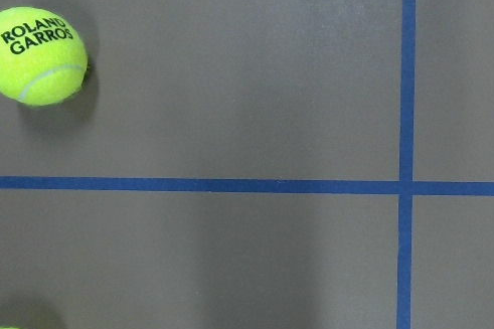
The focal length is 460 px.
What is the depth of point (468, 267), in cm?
34.0
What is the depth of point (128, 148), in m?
0.364
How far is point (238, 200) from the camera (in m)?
0.356
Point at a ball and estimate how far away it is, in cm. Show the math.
Location: (34, 51)
Opposite edges: (35, 8), (35, 106)
Size in pixels = 106 − 8 = 98 px
Real size ≈ 6.7 cm
Depth = focal length × real size / size in pixels = 460 × 6.7 / 98 = 31.4 cm
